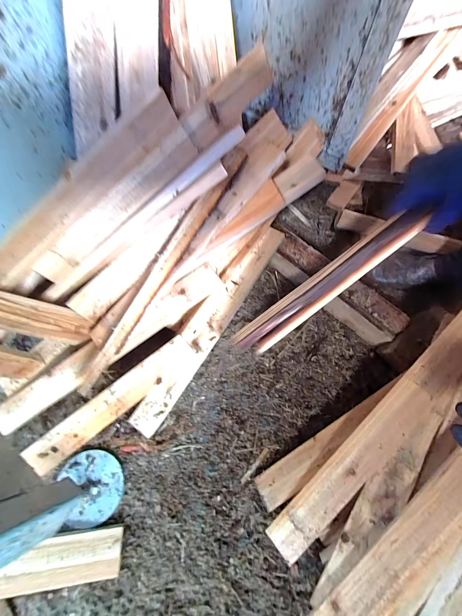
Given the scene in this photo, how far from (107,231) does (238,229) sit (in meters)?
0.22

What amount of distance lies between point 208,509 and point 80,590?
0.700ft

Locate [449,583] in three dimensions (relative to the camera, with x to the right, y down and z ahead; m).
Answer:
(0.289, 0.364, 0.337)

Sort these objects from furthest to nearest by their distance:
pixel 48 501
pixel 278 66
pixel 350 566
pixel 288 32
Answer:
pixel 278 66, pixel 288 32, pixel 350 566, pixel 48 501

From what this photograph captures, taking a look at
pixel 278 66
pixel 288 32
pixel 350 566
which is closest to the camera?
pixel 350 566

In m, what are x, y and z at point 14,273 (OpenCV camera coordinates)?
(-0.323, -0.051, 0.381)

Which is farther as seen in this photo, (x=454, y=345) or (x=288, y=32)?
(x=288, y=32)

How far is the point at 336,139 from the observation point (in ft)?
1.69

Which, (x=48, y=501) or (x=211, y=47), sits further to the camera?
(x=211, y=47)

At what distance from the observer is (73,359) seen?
1.535 ft

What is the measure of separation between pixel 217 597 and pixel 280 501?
167 millimetres

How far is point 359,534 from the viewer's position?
0.37 meters

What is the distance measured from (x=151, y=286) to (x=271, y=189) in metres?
0.26

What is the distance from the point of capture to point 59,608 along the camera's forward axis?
1.252 ft

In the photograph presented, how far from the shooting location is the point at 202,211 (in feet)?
1.43

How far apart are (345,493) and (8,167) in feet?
2.25

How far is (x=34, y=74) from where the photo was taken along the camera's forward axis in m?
0.33

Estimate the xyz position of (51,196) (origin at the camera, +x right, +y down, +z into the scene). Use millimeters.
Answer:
(-240, -150, 342)

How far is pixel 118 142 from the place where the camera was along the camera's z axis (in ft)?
1.14

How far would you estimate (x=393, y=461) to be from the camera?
385 mm

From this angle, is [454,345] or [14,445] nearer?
[454,345]

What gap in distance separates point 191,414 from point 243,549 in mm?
227

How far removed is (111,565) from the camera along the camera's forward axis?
1.278 feet
